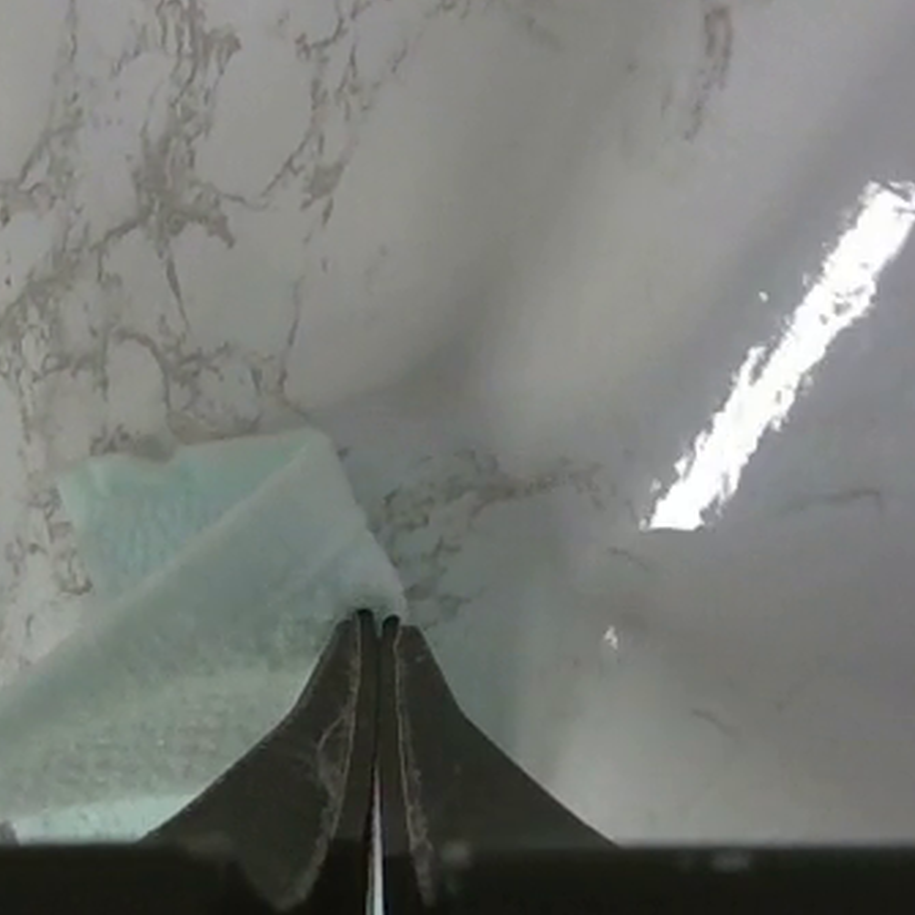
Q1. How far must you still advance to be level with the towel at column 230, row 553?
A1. Approximately 1.0 in.

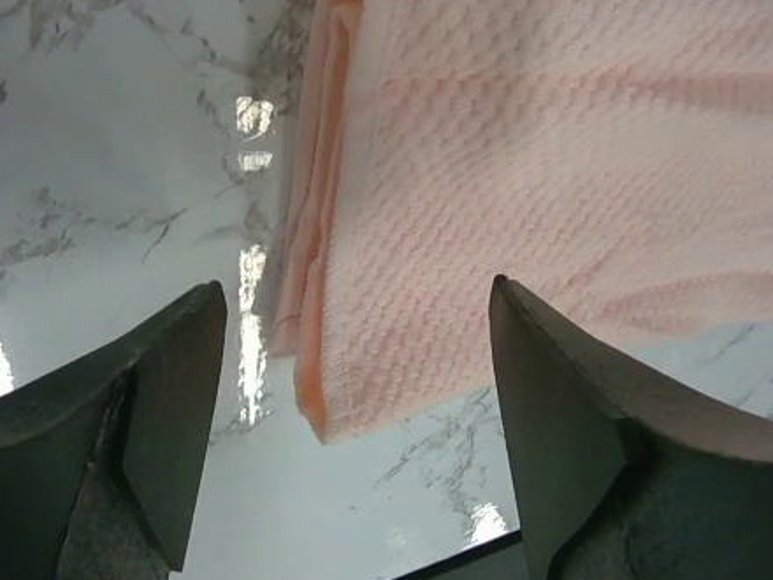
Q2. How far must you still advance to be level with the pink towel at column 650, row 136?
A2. Approximately 1.9 in.

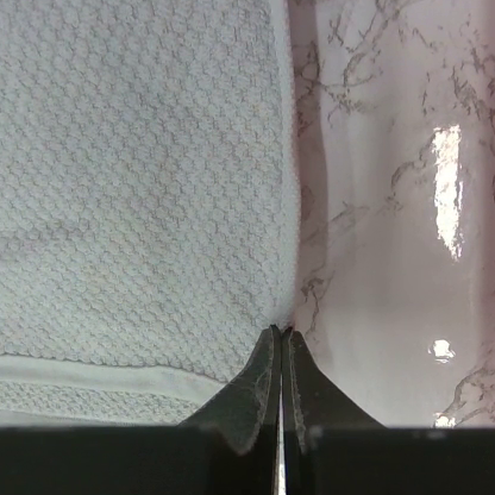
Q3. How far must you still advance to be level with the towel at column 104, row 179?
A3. Approximately 1.6 in.

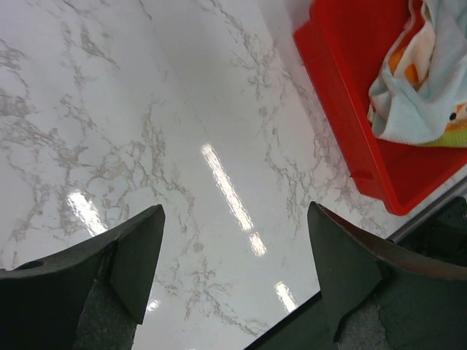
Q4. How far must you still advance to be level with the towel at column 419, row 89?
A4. Approximately 11.2 in.

